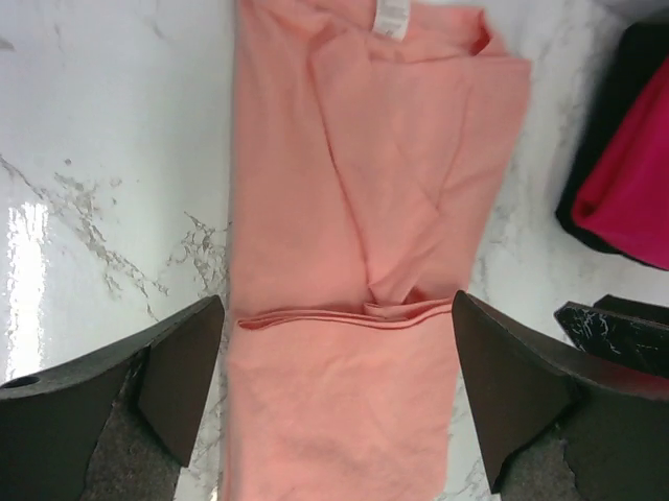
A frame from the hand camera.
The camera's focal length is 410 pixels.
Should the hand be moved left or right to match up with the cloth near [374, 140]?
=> right
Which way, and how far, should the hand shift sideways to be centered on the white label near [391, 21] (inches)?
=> 1.6 inches right
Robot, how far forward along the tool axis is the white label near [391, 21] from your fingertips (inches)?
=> about 9.4 inches
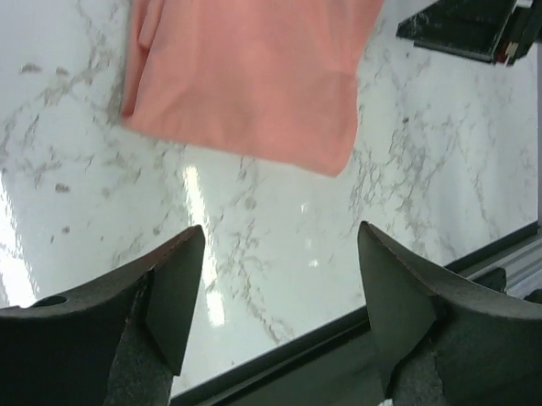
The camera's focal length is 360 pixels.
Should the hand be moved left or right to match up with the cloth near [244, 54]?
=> left
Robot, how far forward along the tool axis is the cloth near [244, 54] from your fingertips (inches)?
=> about 9.1 inches
